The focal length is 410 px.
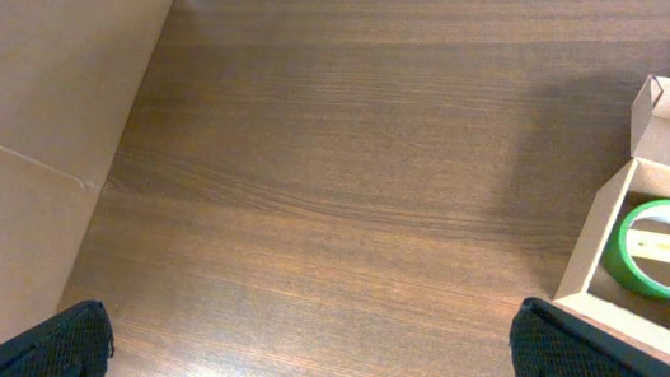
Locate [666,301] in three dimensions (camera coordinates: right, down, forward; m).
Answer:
(0.320, 0.108, 0.411)

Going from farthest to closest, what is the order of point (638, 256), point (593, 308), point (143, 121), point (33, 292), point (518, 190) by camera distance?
point (143, 121)
point (33, 292)
point (518, 190)
point (638, 256)
point (593, 308)

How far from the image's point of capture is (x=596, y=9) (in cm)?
53.5

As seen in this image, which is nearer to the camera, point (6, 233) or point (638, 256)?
point (638, 256)

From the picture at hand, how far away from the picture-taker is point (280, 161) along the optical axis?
0.59m

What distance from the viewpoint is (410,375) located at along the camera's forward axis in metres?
0.46

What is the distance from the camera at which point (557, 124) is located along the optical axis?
502 mm

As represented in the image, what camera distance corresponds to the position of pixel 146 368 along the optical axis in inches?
21.19

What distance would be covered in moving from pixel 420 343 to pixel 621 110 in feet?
1.17

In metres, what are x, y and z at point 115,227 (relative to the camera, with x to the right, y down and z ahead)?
(-0.341, 0.060, 0.627)

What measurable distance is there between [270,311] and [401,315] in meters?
0.16

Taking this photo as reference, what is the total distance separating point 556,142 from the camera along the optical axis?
495mm

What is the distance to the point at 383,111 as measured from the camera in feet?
1.87

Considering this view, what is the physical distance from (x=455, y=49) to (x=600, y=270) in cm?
32.7

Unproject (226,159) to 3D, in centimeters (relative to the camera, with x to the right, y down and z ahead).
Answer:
(-16.2, -4.3, 61.2)

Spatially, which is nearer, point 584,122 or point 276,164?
point 584,122

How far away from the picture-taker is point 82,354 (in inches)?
3.27

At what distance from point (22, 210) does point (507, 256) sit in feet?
2.04

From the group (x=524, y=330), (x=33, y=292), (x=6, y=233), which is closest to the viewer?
(x=524, y=330)

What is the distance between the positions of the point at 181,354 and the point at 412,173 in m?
0.38

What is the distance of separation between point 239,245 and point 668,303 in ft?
1.56

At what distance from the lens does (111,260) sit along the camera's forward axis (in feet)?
2.00

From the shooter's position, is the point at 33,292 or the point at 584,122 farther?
the point at 33,292
